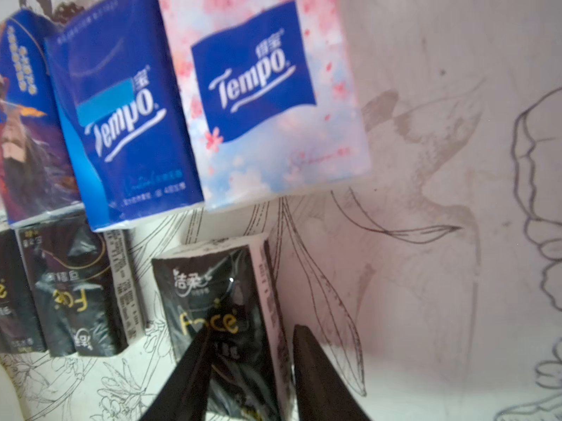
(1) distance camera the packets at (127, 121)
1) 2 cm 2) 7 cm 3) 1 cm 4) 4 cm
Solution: 2
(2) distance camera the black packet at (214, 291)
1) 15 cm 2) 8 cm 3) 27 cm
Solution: 2
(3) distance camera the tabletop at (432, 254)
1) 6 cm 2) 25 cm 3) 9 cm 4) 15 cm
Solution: 3
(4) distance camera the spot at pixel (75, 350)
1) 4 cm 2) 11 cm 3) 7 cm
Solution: 2
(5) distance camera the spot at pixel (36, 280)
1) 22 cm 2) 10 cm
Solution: 2
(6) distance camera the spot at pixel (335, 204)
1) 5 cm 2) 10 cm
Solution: 2
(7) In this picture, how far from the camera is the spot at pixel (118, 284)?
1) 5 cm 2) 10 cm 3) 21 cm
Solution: 2
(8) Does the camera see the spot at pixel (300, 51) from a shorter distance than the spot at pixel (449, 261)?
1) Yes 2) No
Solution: 1
